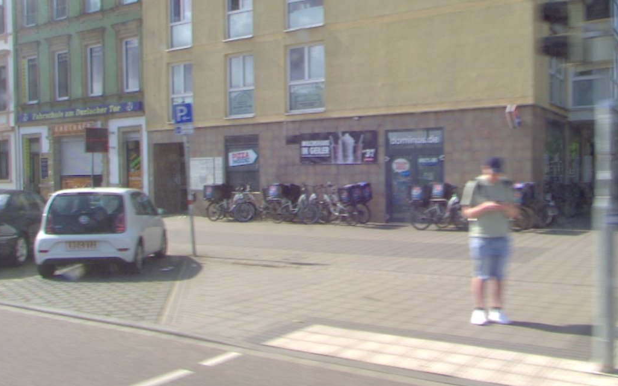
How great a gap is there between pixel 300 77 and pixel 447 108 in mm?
5612

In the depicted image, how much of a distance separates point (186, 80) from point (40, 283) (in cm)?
1430

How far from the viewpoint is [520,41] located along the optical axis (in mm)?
4762

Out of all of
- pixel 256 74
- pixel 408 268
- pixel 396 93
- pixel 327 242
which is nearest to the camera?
pixel 408 268

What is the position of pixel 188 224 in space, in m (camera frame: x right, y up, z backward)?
(-4.01, -1.02, -20.50)

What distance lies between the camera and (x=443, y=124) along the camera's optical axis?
55.9ft

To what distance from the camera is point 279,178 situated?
68.0 feet

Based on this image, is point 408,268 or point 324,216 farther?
point 324,216

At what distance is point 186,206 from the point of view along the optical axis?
23413 millimetres

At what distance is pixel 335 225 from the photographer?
18.1 meters

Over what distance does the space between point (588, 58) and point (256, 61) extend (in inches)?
480

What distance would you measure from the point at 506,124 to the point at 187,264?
935cm

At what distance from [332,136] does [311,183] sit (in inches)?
67.9

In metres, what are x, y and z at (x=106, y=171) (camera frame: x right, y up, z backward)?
(-8.58, 0.88, -26.38)

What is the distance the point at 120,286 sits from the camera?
9.42 meters

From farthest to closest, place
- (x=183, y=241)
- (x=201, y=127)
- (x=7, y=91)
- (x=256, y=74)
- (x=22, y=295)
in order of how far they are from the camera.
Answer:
(x=7, y=91), (x=201, y=127), (x=256, y=74), (x=183, y=241), (x=22, y=295)

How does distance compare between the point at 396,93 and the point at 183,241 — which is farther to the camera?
the point at 396,93

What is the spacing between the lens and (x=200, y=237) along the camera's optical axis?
16.8m

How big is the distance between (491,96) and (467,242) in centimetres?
1060

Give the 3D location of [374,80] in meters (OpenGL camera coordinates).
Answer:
(2.08, 3.37, -18.26)

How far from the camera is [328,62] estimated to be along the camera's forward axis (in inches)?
757

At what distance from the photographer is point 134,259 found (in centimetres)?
1295

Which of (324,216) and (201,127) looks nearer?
(324,216)
